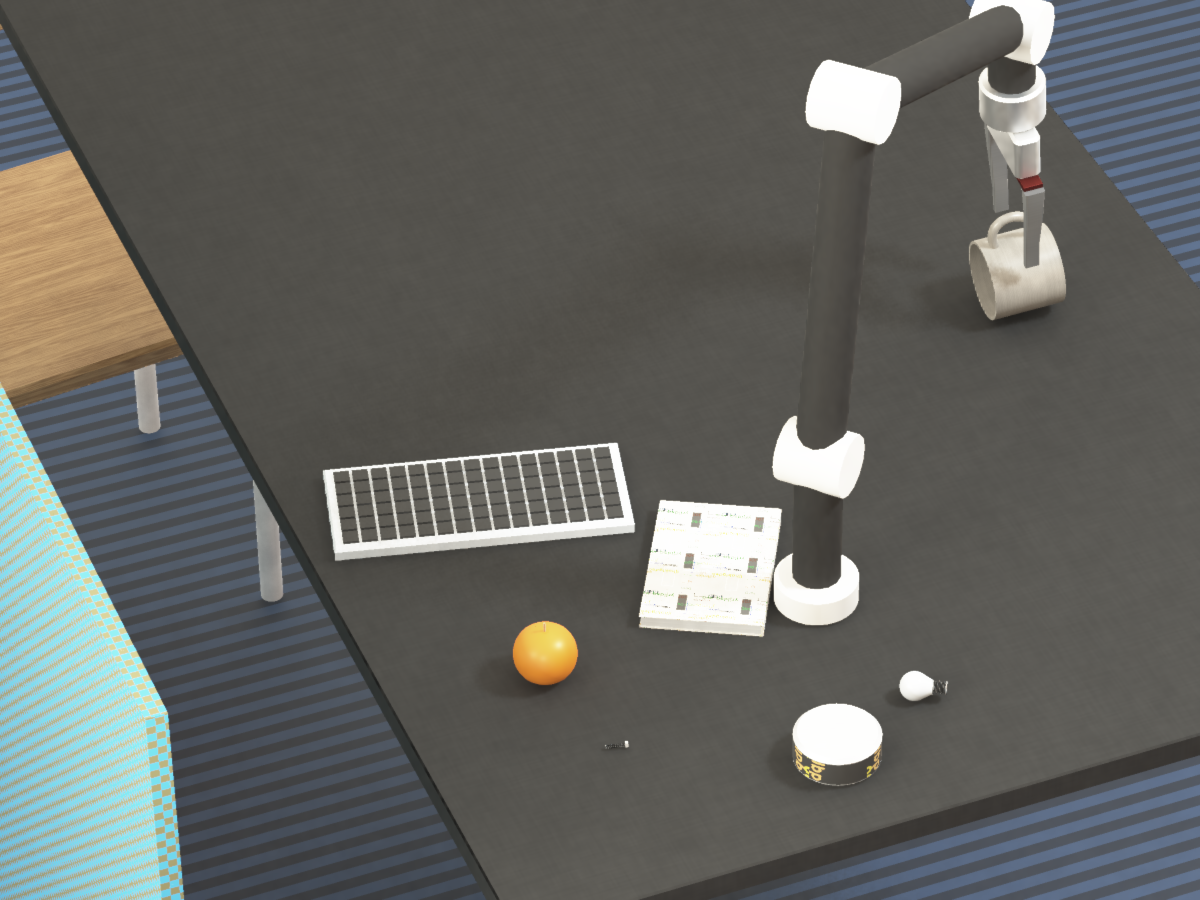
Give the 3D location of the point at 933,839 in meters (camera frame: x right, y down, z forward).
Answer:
(0.395, 0.462, 6.200)

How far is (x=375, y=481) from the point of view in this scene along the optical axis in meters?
5.279

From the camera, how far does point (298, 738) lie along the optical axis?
6351 mm

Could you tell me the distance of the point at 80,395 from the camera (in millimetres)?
6873

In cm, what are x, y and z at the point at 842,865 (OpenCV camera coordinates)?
(28.6, 49.0, 616.8)

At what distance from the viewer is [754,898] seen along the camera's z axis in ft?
20.100

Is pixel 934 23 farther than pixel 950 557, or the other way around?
pixel 934 23

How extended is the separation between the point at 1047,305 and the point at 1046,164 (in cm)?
27.9

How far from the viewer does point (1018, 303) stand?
17.894 feet

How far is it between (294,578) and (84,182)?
0.566m

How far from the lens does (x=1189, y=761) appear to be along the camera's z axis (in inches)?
248.01

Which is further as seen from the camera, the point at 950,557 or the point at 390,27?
the point at 390,27

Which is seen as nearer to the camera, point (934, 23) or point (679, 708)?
point (679, 708)

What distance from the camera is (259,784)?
628.9 centimetres

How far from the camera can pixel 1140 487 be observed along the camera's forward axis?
5.283 metres

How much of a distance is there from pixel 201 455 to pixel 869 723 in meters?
1.984

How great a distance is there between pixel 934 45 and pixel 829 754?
68.8 cm
